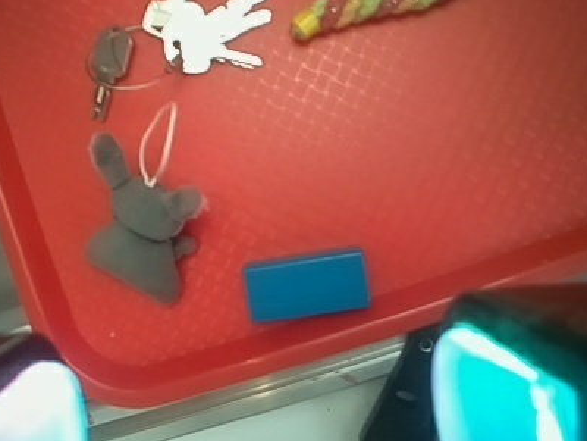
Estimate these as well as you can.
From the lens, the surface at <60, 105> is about 25.8 centimeters away.
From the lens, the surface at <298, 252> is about 25.7 centimeters away.
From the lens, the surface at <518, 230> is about 25.1 centimeters away.
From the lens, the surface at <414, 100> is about 24.9 centimeters away.
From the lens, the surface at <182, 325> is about 26.3 centimeters away.
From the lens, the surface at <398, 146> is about 25.1 centimeters away.
